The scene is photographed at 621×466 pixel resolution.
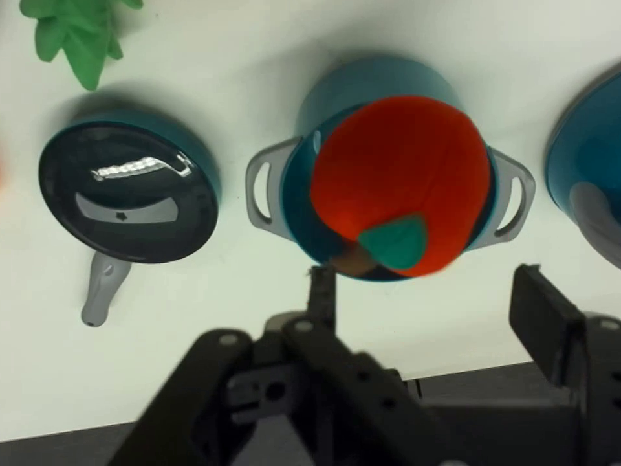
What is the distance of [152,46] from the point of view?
0.939 feet

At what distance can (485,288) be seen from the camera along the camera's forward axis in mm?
409

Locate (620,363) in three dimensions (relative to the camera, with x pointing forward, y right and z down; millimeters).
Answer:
(96, 65, 27)

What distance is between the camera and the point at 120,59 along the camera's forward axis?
288 mm

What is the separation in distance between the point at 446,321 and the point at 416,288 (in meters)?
0.057

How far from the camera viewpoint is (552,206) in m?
0.350

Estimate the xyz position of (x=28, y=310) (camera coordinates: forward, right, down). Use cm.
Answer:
(44.5, -25.5, 7.0)

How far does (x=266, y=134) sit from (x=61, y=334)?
0.302 meters

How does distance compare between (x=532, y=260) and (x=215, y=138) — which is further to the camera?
(x=532, y=260)

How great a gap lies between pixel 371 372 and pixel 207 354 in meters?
0.039

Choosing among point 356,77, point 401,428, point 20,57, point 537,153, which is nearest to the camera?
point 401,428

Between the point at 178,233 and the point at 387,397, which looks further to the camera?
the point at 178,233

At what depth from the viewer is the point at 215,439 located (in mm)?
95

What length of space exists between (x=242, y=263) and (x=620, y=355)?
321 mm

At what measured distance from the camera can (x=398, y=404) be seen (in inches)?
3.43

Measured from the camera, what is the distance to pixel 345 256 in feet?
0.931

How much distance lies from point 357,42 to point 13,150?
9.57 inches

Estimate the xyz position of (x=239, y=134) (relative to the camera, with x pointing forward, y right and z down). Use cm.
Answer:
(32.1, -4.7, -6.6)

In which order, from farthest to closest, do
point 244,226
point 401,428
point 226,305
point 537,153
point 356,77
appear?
1. point 226,305
2. point 244,226
3. point 537,153
4. point 356,77
5. point 401,428

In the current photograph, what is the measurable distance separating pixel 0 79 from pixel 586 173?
36.1 centimetres

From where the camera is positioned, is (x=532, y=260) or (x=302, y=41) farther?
(x=532, y=260)

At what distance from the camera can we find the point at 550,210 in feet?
1.153

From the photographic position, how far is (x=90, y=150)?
304mm
